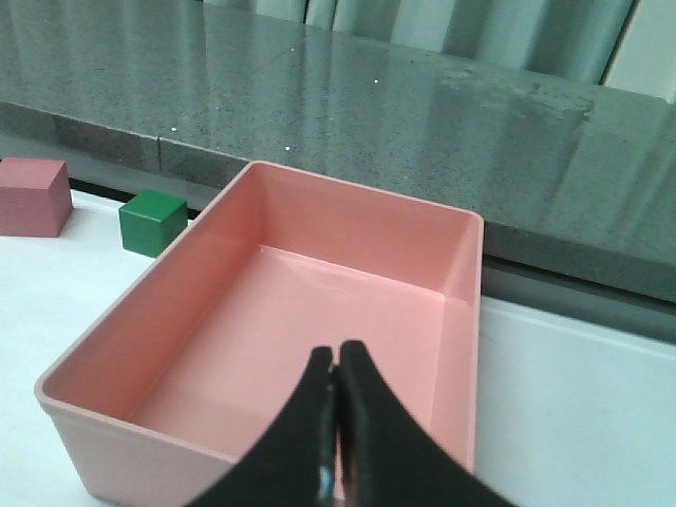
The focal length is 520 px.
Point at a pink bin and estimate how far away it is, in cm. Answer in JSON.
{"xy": [299, 261], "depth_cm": 56.5}
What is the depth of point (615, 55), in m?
1.01
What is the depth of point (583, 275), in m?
0.52
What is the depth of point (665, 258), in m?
0.50
